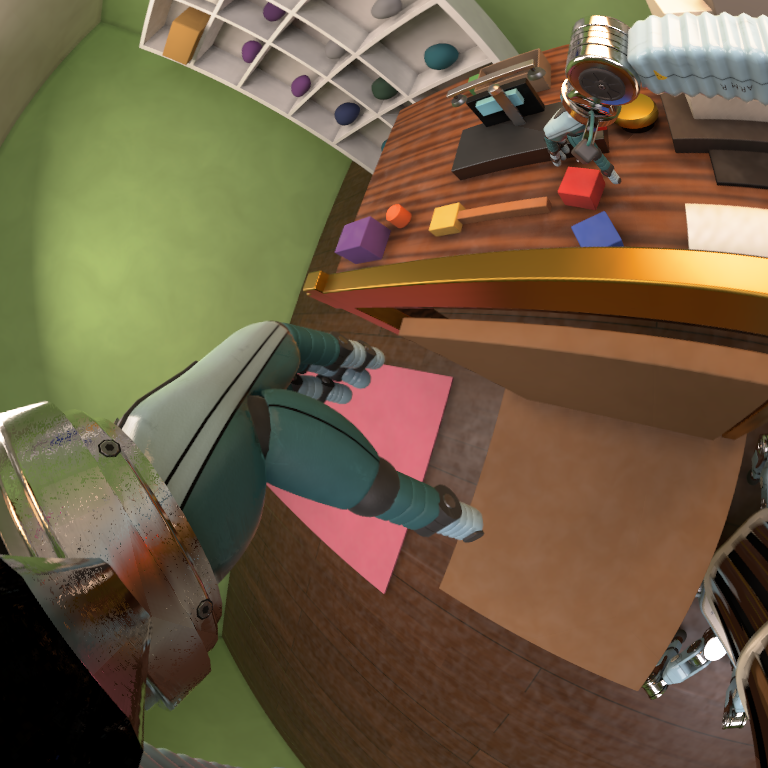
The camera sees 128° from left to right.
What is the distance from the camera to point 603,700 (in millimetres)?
587

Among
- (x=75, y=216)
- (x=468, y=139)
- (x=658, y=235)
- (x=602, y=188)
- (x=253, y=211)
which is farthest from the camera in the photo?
(x=253, y=211)

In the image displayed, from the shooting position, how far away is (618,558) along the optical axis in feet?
1.324

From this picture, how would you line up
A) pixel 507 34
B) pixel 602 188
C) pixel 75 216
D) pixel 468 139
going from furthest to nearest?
pixel 75 216, pixel 507 34, pixel 468 139, pixel 602 188

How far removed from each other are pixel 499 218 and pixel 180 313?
228.2cm

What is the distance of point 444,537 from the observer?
122.0cm

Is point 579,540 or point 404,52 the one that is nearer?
point 579,540

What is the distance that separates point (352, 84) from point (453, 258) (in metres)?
2.041

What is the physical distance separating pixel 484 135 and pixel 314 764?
127.16 inches

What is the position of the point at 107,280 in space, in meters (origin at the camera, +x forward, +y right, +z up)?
(1.681, -1.827, 0.684)

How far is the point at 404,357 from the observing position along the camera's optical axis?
5.303ft

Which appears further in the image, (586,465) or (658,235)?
(586,465)

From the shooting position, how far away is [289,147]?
7.587 ft

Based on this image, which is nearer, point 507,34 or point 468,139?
point 468,139

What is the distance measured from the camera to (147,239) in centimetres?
180.7

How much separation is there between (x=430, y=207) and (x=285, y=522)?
6.698 feet

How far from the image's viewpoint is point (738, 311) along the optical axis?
90mm

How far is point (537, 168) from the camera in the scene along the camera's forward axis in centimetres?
42.5

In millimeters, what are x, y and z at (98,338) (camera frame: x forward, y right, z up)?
(1709, -1888, 301)

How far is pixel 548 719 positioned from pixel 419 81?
2890 mm

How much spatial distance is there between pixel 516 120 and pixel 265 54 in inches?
79.47

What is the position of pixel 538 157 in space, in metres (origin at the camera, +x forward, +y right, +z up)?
(0.411, 0.238, 0.349)

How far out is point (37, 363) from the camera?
142.1cm
